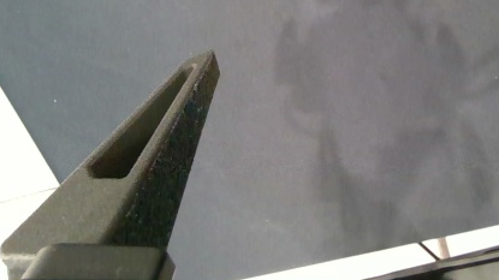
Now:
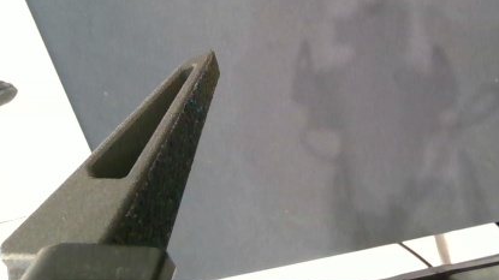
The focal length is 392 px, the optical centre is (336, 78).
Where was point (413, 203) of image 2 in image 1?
[403, 209]
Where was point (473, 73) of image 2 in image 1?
[469, 70]
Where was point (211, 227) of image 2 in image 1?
[186, 238]
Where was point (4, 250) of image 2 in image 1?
on the gripper
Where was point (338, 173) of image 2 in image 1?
[321, 180]
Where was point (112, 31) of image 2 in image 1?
[53, 31]
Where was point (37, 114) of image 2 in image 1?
hidden
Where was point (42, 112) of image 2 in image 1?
hidden
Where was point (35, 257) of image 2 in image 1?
on the gripper
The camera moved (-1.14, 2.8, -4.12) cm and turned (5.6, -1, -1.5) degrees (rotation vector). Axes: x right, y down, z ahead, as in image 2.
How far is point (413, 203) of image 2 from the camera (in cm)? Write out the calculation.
In image 1: (403, 209)
Lens distortion: small
Without the rotation = (403, 209) rotated by (-5.6, 1, 1.5) degrees = (409, 256)
Disparity in y = 256 - 203 = 53 px
Pixels from centre = 256 - 78 = 178 px
Depth = (focal length × move down - pixels from centre × move ahead) / disparity = (392 × 2.8 - 178 × (-4.12)) / 53 = (1097.6 - (-733.36)) / 53 = 1830.96 / 53 = 34.5 cm
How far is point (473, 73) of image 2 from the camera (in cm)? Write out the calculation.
In image 1: (469, 70)
Lens distortion: small
Without the rotation = (469, 70) rotated by (-5.6, 1, 1.5) degrees = (477, 112)
Disparity in y = 112 - 73 = 39 px
Pixels from centre = 112 - 78 = 34 px
Depth = (focal length × move down - pixels from centre × move ahead) / disparity = (392 × 2.8 - 34 × (-4.12)) / 39 = (1097.6 - (-140.08)) / 39 = 1237.68 / 39 = 31.7 cm
